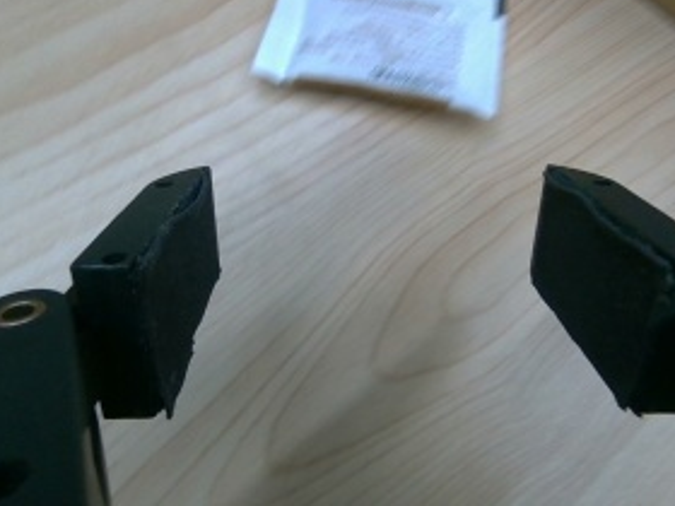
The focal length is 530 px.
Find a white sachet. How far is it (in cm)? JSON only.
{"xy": [379, 42], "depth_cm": 14.8}
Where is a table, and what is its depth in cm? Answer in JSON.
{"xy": [13, 73], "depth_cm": 14.4}
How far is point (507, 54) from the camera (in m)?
0.160
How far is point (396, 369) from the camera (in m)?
0.120
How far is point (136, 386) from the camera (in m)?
0.074
